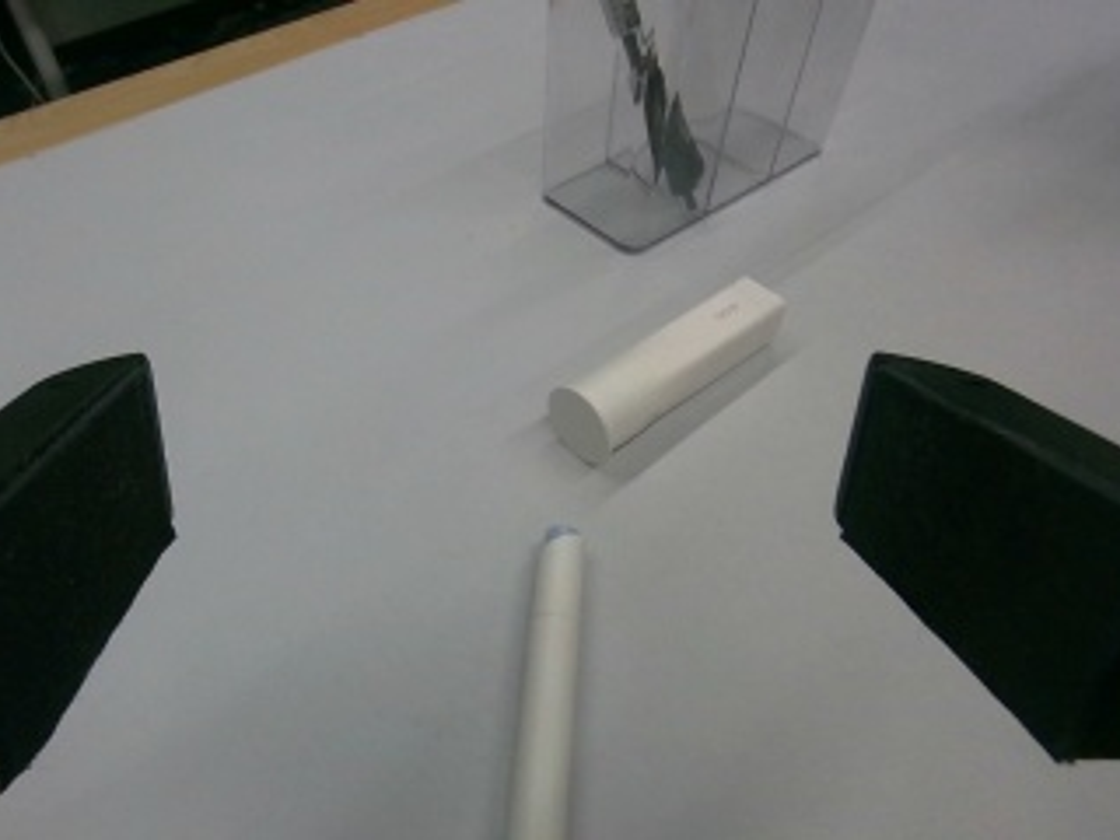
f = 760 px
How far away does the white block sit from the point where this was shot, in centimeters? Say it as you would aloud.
twenty-four centimetres
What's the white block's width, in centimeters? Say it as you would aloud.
two centimetres
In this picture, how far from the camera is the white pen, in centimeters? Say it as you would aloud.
nineteen centimetres
